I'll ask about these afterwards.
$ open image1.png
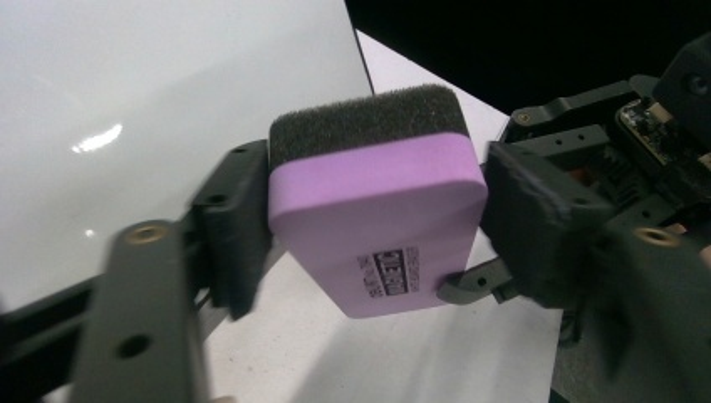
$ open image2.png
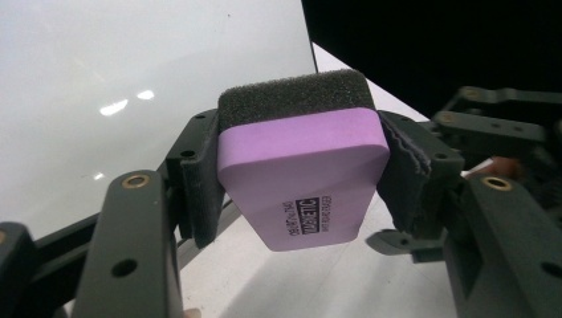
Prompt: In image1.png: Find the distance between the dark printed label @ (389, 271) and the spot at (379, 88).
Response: 327 mm

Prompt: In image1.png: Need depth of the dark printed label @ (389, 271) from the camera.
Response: 122 mm

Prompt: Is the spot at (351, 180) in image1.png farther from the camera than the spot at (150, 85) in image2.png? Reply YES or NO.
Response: NO

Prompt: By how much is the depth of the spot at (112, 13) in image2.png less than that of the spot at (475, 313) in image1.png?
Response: 115 mm

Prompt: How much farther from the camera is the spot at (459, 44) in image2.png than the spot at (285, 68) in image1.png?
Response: 422 mm

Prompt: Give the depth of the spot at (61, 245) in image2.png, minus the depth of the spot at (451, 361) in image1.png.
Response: -165 mm

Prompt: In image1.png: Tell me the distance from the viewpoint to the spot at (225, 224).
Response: 74 mm

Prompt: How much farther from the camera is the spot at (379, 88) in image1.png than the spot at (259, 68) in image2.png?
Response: 179 mm

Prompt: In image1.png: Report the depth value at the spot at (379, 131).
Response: 87 mm

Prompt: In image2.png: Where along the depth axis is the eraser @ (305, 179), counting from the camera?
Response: 93 mm

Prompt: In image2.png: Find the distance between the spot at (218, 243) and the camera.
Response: 226 mm

